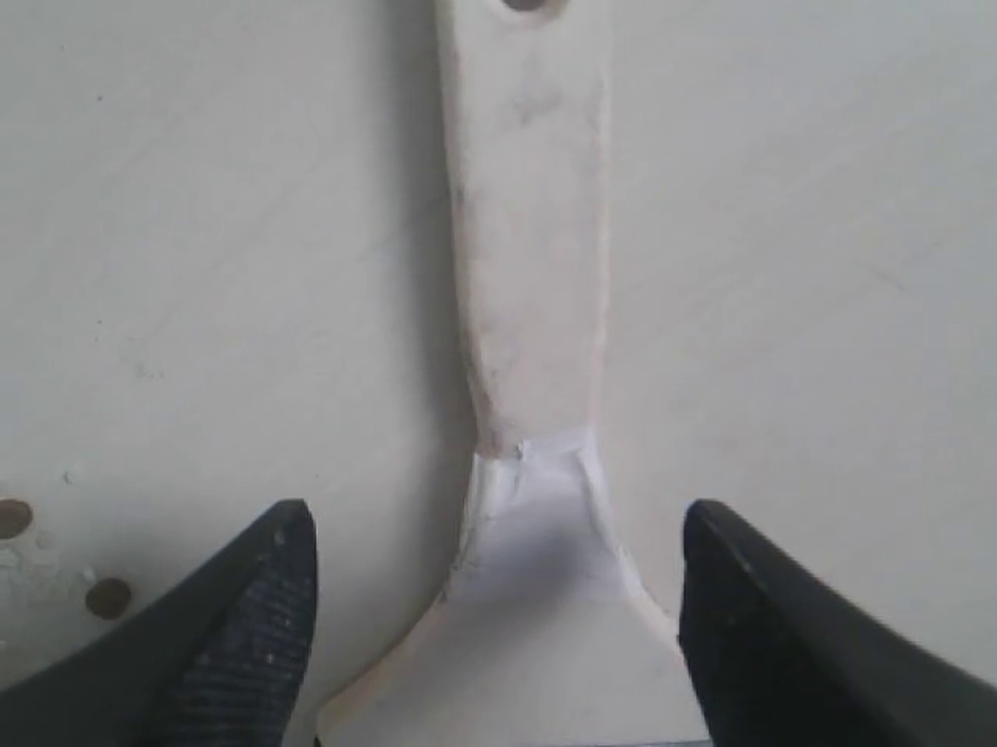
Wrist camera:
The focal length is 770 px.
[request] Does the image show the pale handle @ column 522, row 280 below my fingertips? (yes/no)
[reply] No.
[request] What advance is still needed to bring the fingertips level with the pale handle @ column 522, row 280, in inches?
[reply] Approx. 0.9 in.
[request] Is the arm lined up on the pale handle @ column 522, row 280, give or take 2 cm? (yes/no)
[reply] No.
